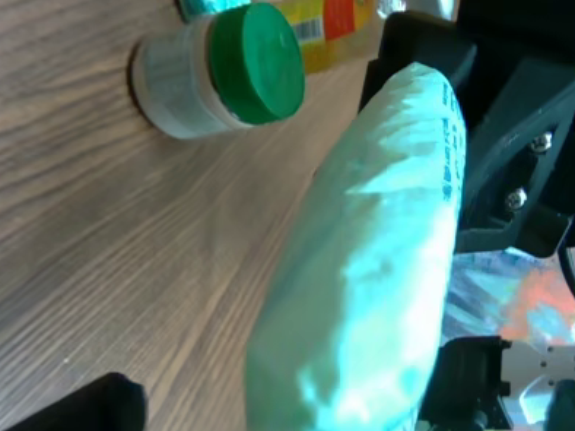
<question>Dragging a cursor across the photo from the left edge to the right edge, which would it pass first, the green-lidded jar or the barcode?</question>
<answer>the green-lidded jar</answer>
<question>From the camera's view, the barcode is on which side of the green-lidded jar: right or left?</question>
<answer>right</answer>
